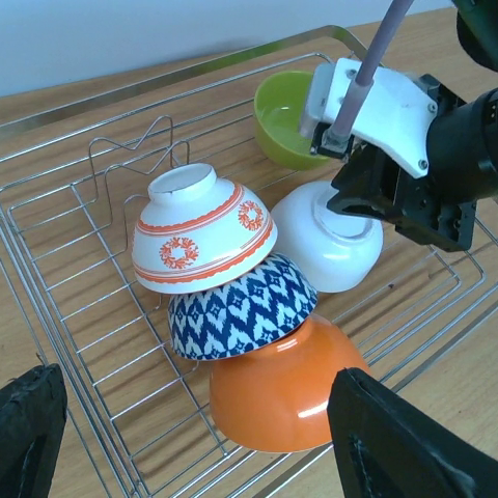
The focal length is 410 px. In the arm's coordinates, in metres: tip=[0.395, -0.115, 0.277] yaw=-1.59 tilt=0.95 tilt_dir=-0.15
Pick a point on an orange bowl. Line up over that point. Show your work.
Orange bowl: at (272, 389)
Going straight down, the gripper lands at: (140, 439)
Offset right in the image ≈ 0.073 m
Offset up in the image ≈ 0.024 m
Image right, in the arm's axes = (cos(yaw), sin(yaw)) = (cos(-1.59), sin(-1.59)) = (-0.019, -1.000)
Image up, in the arm's axes = (-sin(yaw), cos(yaw)) = (1.000, -0.019)
Move = offset right · image right + offset up · image up = 0.073 · (-0.019, -1.000) + 0.024 · (1.000, -0.019) = (0.023, -0.073) m
New position = tip + move = (0.395, -0.115) + (0.023, -0.073) = (0.418, -0.188) m
Length of the move = √(0.023² + (-0.073)²) = 0.077 m
Already lined up (within 0.02 m)? 0.077 ≥ 0.02, so no
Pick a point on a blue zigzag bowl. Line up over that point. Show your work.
Blue zigzag bowl: at (232, 319)
Going straight down, the gripper lands at: (140, 439)
Offset right in the image ≈ 0.048 m
Offset up in the image ≈ 0.066 m
Image right, in the arm's axes = (cos(yaw), sin(yaw)) = (cos(-1.59), sin(-1.59)) = (-0.019, -1.000)
Image up, in the arm's axes = (-sin(yaw), cos(yaw)) = (1.000, -0.019)
Move = offset right · image right + offset up · image up = 0.048 · (-0.019, -1.000) + 0.066 · (1.000, -0.019) = (0.065, -0.049) m
New position = tip + move = (0.395, -0.115) + (0.065, -0.049) = (0.460, -0.164) m
Length of the move = √(0.065² + (-0.049)²) = 0.081 m
Already lined up (within 0.02 m)? 0.081 ≥ 0.02, so no
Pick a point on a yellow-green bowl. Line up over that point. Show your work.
Yellow-green bowl: at (281, 93)
Going straight down, the gripper lands at: (140, 439)
Offset right in the image ≈ 0.125 m
Offset up in the image ≈ 0.342 m
Image right, in the arm's axes = (cos(yaw), sin(yaw)) = (cos(-1.59), sin(-1.59)) = (-0.019, -1.000)
Image up, in the arm's axes = (-sin(yaw), cos(yaw)) = (1.000, -0.019)
Move = offset right · image right + offset up · image up = 0.125 · (-0.019, -1.000) + 0.342 · (1.000, -0.019) = (0.340, -0.131) m
New position = tip + move = (0.395, -0.115) + (0.340, -0.131) = (0.735, -0.246) m
Length of the move = √(0.340² + (-0.131)²) = 0.364 m
Already lined up (within 0.02 m)? 0.364 ≥ 0.02, so no
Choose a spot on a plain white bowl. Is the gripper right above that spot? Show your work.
Plain white bowl: at (334, 248)
Going straight down, the gripper lands at: (140, 439)
Offset right in the image ≈ 0.152 m
Offset up in the image ≈ 0.149 m
Image right, in the arm's axes = (cos(yaw), sin(yaw)) = (cos(-1.59), sin(-1.59)) = (-0.019, -1.000)
Image up, in the arm's axes = (-sin(yaw), cos(yaw)) = (1.000, -0.019)
Move = offset right · image right + offset up · image up = 0.152 · (-0.019, -1.000) + 0.149 · (1.000, -0.019) = (0.146, -0.155) m
New position = tip + move = (0.395, -0.115) + (0.146, -0.155) = (0.541, -0.270) m
Length of the move = √(0.146² + (-0.155)²) = 0.213 m
Lined up (within 0.02 m)? 0.213 ≥ 0.02, so no
